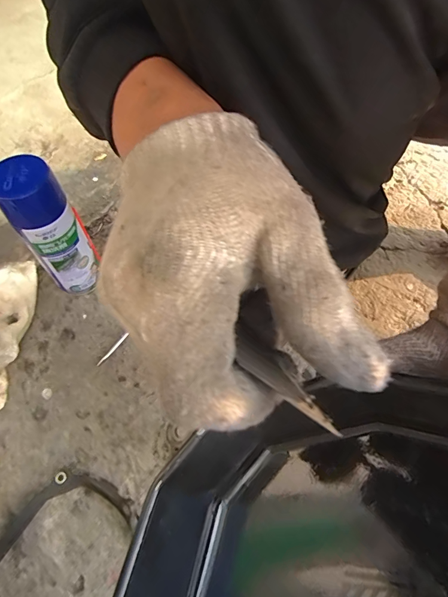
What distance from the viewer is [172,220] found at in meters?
0.129

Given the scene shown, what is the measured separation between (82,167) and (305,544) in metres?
0.640

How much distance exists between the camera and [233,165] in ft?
0.461

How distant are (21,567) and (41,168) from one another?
0.401 metres

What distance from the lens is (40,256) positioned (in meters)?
0.435

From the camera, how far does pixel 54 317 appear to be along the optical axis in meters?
0.515

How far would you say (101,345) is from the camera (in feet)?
1.651

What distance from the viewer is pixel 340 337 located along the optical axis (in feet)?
0.394

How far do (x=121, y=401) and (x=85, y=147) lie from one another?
1.546ft

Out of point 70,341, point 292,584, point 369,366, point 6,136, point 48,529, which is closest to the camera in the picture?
point 369,366

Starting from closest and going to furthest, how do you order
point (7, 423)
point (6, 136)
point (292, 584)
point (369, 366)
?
1. point (369, 366)
2. point (292, 584)
3. point (7, 423)
4. point (6, 136)

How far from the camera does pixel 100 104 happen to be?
249mm

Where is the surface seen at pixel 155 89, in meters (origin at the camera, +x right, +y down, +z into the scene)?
(-0.036, -0.109, 0.189)

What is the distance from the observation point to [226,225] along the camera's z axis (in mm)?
129

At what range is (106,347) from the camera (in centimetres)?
50.4

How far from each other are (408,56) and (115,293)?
0.576ft

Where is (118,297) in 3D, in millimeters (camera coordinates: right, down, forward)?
(-39, -1, 140)

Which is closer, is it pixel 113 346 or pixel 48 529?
pixel 48 529

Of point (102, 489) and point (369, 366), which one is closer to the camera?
point (369, 366)

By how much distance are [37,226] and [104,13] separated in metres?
0.229

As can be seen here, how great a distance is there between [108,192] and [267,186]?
53.9cm

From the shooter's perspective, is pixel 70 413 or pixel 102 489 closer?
pixel 102 489

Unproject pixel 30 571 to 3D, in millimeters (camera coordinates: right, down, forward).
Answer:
(-193, 270, 393)
